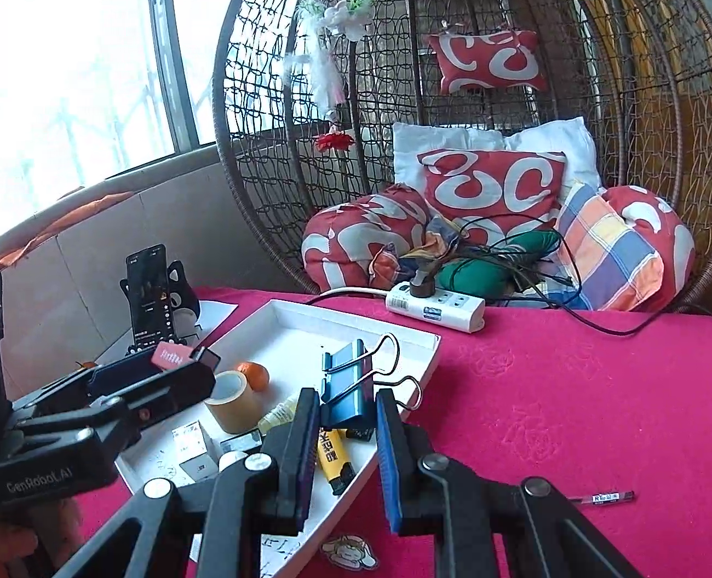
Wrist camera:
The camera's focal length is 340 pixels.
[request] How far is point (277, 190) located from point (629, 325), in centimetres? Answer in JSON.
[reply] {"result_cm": 67.3}
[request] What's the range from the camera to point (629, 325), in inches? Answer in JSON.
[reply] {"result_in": 13.1}
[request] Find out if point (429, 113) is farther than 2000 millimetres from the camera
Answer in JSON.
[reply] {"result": false}
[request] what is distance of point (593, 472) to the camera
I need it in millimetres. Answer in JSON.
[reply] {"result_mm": 201}
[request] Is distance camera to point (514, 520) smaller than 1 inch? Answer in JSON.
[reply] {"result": false}
